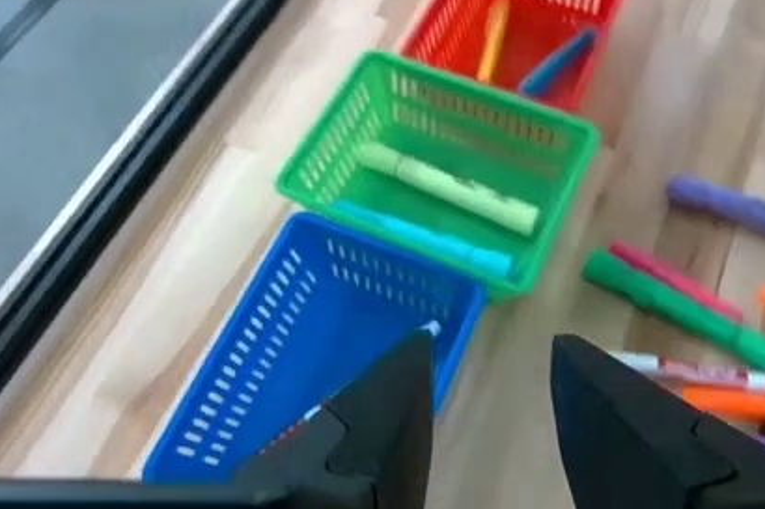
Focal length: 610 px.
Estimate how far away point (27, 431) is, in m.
0.339
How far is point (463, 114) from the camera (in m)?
0.380
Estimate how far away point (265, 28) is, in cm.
46.4
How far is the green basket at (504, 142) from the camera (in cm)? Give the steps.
True size ≈ 15.4 cm
Opposite edges: (330, 106), (562, 221)
Size in the image = √((562 − 330)² + (221 − 106)²) = 259 px
Distance from the camera = focal length × true size / size in the image = 610 × 15.4 / 259 = 36.3 cm
